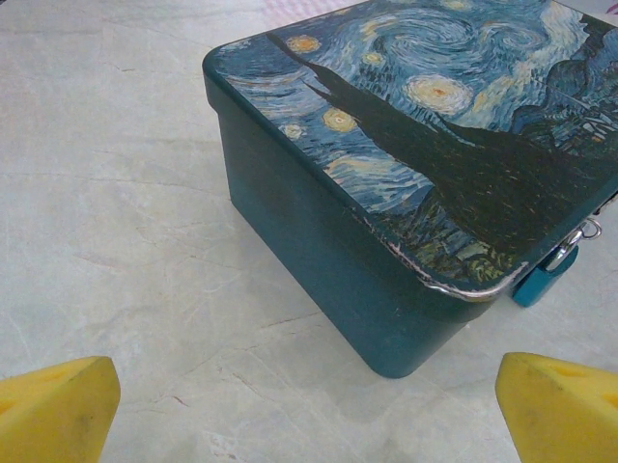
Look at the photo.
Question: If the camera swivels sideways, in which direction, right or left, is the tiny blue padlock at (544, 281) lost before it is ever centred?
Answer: Left

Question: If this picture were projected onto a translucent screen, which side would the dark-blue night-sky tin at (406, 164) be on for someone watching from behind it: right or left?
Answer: Left

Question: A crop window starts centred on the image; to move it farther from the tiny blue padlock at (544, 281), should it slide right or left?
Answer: Left

